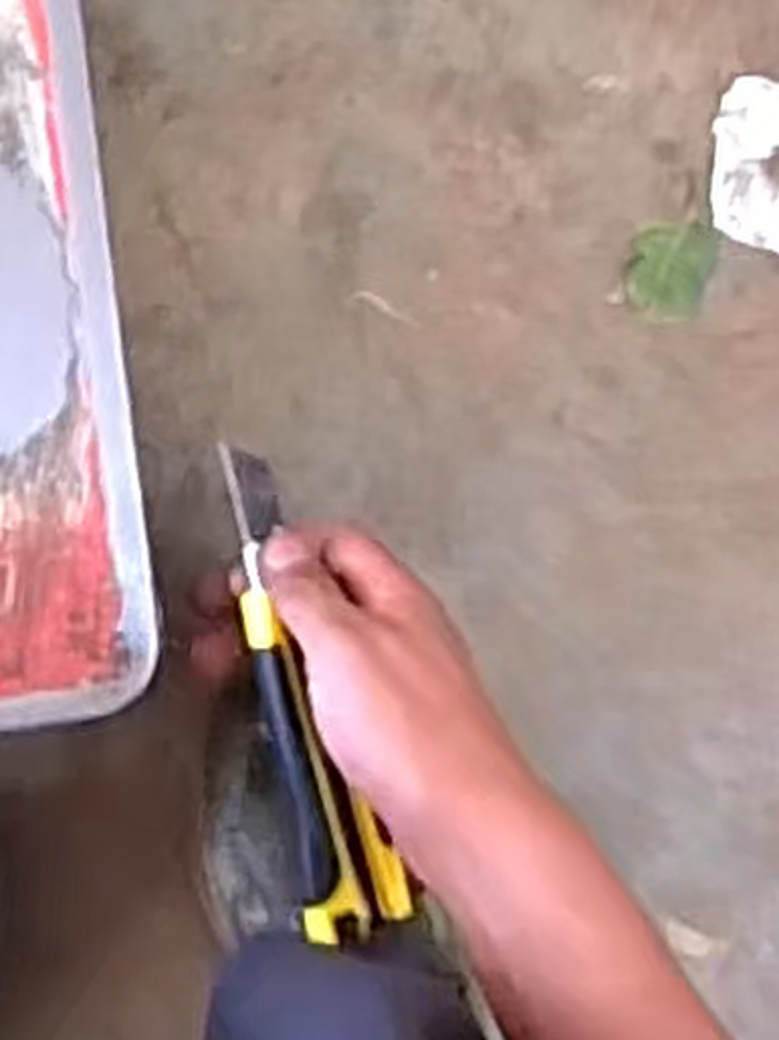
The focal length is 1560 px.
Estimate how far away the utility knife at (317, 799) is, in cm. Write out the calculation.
Opposite edges: (219, 449), (389, 926)
Real size across the view ≈ 17.8 cm
Size in pixels = sqrt((389 - 219)^2 + (926 - 449)^2) = 506 px
Distance from the camera = focal length * real size / size in pixels = 1560 * 17.8 / 506 = 54.9 cm
